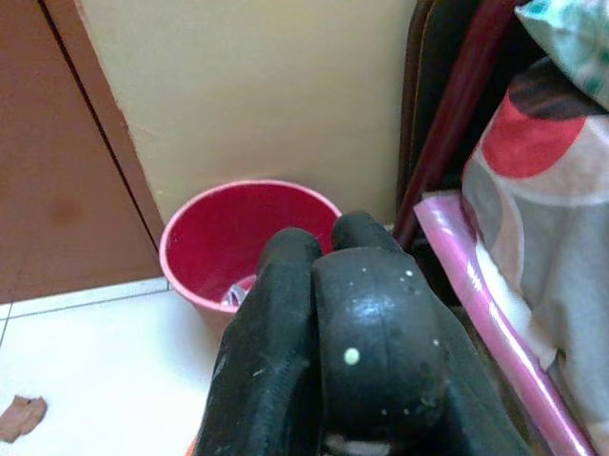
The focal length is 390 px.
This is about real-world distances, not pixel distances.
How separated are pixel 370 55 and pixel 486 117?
182 millimetres

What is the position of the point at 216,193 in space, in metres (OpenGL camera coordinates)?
(-0.154, 0.053, -0.674)

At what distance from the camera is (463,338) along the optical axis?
75 mm

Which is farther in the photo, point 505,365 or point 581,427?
point 505,365

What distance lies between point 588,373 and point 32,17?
707 millimetres

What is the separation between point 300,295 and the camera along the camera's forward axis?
65 millimetres

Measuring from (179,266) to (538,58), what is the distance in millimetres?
570

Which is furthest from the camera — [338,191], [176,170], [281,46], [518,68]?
[338,191]

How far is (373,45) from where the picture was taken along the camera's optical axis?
0.544 meters

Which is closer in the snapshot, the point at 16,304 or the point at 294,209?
the point at 294,209

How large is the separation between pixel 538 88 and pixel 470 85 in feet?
0.261

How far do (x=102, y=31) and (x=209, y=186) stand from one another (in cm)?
28.8

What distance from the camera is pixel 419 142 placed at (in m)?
0.619

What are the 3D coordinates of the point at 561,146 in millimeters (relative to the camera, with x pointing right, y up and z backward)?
(261, 79, -395)

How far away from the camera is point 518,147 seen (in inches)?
17.62

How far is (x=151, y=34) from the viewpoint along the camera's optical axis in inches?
18.86

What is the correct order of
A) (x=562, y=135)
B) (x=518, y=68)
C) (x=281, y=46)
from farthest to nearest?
(x=281, y=46) > (x=518, y=68) > (x=562, y=135)

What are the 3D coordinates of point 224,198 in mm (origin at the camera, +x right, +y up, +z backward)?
(-143, 46, -687)

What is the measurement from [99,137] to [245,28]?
0.272m

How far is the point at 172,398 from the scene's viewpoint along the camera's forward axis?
727 mm

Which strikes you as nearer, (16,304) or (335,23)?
(335,23)

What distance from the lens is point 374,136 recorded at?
26.51 inches

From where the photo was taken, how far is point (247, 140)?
0.627 m
